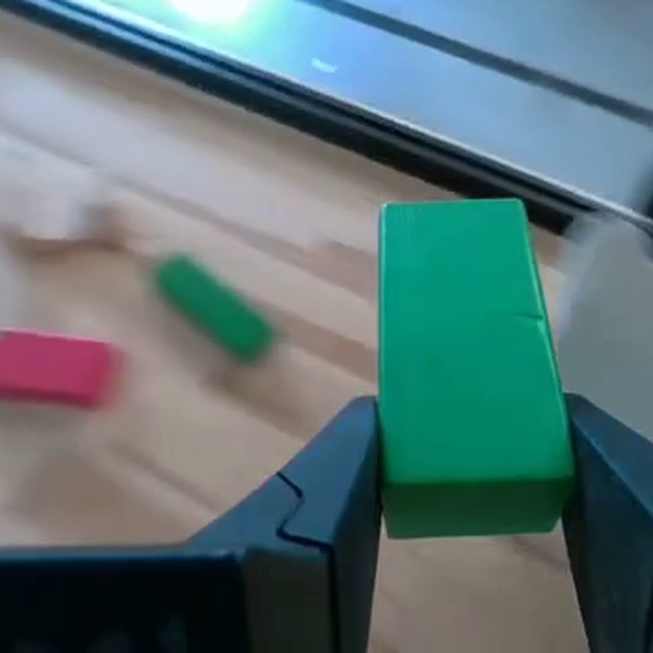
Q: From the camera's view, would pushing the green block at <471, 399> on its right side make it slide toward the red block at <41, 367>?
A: Yes
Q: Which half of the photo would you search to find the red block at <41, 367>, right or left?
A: Left
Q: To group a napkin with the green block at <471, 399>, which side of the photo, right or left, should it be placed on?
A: Right
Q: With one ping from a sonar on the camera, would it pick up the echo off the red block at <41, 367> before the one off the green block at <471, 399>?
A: No
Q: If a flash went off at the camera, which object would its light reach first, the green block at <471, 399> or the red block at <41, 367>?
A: The green block
